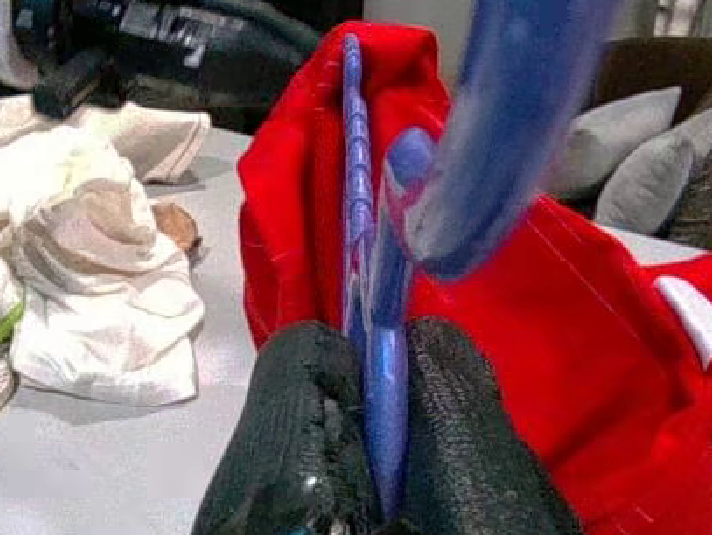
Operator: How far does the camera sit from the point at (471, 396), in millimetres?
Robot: approx. 73 millimeters
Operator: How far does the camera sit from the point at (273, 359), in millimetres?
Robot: approx. 77 millimeters
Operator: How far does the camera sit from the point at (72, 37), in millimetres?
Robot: approx. 249 millimeters
